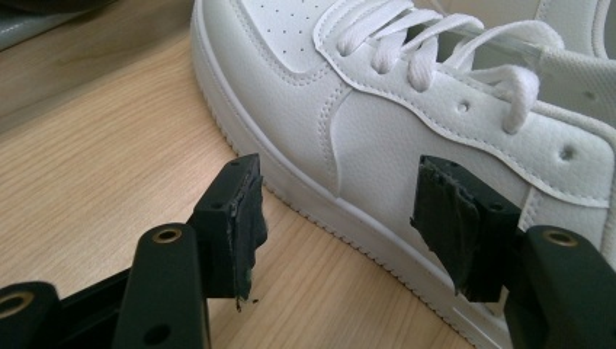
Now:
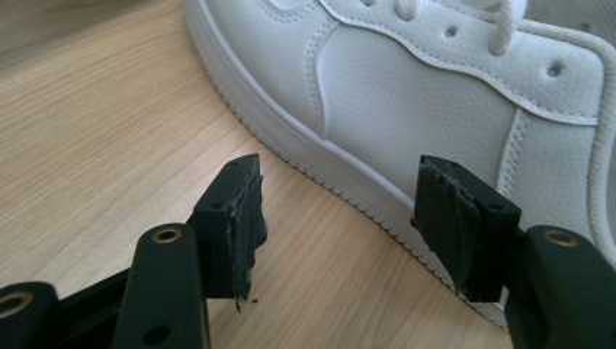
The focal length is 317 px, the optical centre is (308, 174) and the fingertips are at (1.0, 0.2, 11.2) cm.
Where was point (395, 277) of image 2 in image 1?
[406, 325]
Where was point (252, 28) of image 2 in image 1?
[264, 89]
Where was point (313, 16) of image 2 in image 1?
[326, 81]
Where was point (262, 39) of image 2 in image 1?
[275, 101]
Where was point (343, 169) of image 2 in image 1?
[355, 224]
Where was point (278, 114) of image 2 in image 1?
[290, 170]
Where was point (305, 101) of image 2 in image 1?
[319, 161]
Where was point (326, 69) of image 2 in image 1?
[339, 132]
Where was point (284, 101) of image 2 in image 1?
[296, 160]
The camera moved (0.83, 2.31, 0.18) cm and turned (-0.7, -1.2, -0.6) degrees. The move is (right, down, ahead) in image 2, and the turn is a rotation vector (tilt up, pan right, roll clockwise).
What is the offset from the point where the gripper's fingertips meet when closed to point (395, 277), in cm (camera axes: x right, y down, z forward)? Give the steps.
Match in image 1: (406, 325)
Lens distortion: small
Corrected for the turn = (406, 325) rotated by (0.7, 1.2, 0.6) degrees = (411, 322)
Shift in y = 322 - 277 = 45 px
Pixels from centre = 322 - 174 = 148 px
Depth = (focal length · move down - pixels from centre · move ahead) / shift = (317 · 2.31 - 148 · 0.18) / 45 = (732.27 - 26.64) / 45 = 705.63 / 45 = 15.7 cm
Right of the camera = (x - centre x) · depth / focal length = (395 - 308) · 15.7 / 317 = 4.3 cm
Down from the camera = (y - centre y) · depth / focal length = (277 - 174) · 15.7 / 317 = 5.1 cm
From the fingertips = (right, down, depth) - fingertips = (4.3, 5.1, 15.7) - (1.0, 0.2, 11.2) = (3.3, 4.9, 4.5) cm
Would the fingertips close on that exact spot? no
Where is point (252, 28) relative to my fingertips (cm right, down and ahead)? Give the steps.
Match in image 1: (264, 89)
Lens distortion: small
Corrected for the turn = (264, 89) rotated by (0.7, 1.2, 0.6) degrees = (272, 85)
Shift in y = 85 - 28 = 57 px
Pixels from centre = 85 - 174 = -89 px
Depth = (focal length · move down - pixels from centre · move ahead) / shift = (317 · 2.31 - (-89) · 0.18) / 57 = (732.27 - (-16.02)) / 57 = 748.29 / 57 = 13.1 cm
Right of the camera = (x - centre x) · depth / focal length = (252 - 308) · 13.1 / 317 = -2.3 cm
Down from the camera = (y - centre y) · depth / focal length = (28 - 174) · 13.1 / 317 = -6.0 cm
From the fingertips = (right, down, depth) - fingertips = (-2.3, -6.0, 13.1) - (1.0, 0.2, 11.2) = (-3.3, -6.2, 1.9) cm
Would the fingertips close on that exact spot? no
